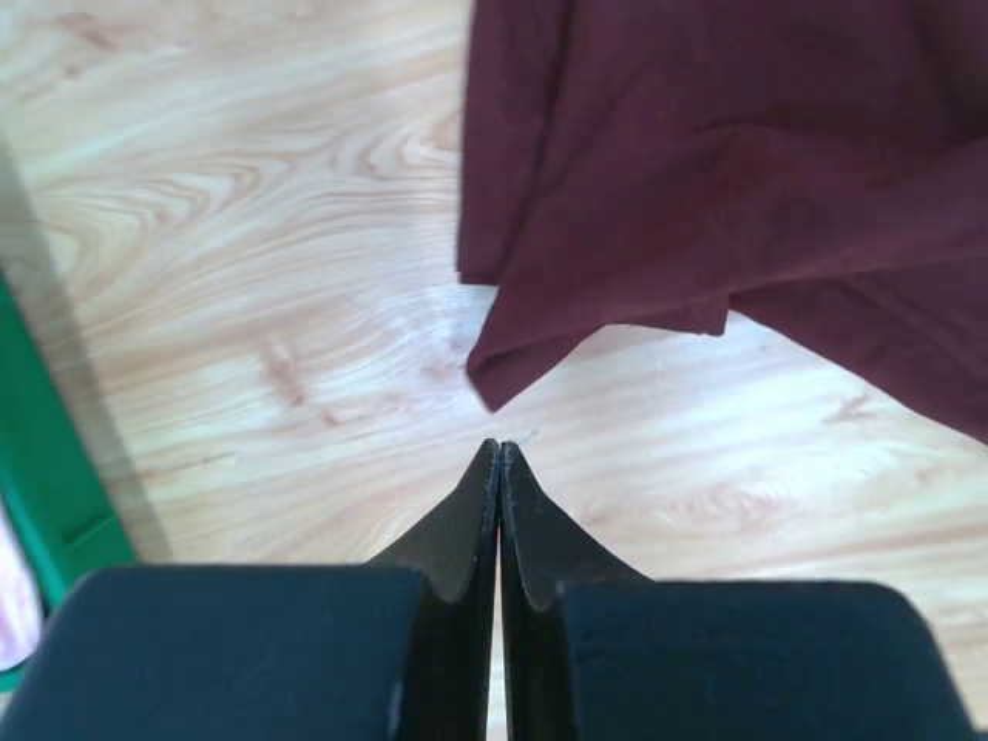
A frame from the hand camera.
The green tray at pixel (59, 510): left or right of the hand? left
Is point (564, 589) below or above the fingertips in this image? In the image, point (564, 589) is below the fingertips.
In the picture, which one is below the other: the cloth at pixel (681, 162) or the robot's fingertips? In the picture, the robot's fingertips are below the cloth at pixel (681, 162).
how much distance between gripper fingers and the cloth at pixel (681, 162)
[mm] The cloth at pixel (681, 162) is 178mm away.
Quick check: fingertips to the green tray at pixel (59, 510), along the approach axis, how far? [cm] 6.0cm along the approach axis.
